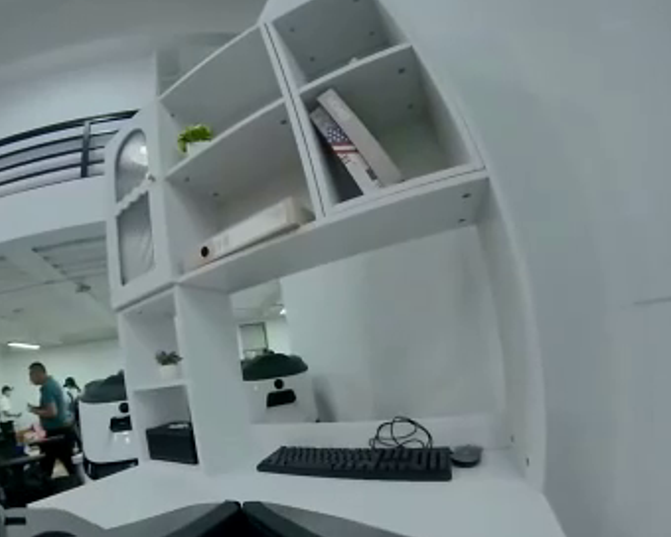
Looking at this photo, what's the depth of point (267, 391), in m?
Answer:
~1.367 m.
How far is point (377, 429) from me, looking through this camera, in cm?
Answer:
~67.4 cm.
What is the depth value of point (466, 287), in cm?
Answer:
~85.3 cm.
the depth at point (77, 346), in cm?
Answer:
~383.8 cm.
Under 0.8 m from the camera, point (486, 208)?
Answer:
Yes.
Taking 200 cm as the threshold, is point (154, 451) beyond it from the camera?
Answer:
No.
